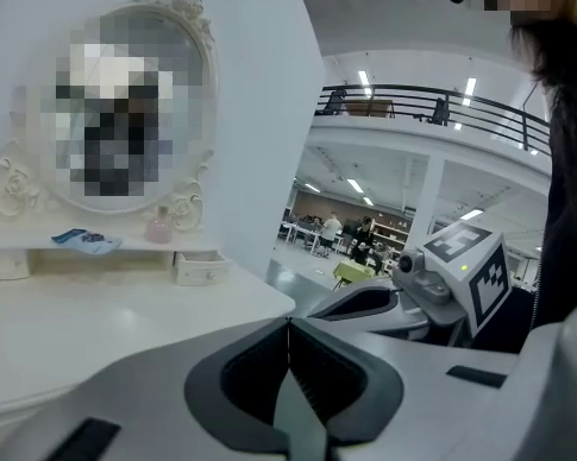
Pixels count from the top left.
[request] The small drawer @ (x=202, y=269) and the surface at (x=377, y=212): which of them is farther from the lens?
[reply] the surface at (x=377, y=212)
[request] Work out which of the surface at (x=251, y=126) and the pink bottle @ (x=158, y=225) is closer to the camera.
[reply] the pink bottle @ (x=158, y=225)
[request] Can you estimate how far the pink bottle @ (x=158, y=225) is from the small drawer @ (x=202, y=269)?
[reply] 17.9cm
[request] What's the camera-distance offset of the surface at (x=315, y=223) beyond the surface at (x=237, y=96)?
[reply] 482.7cm
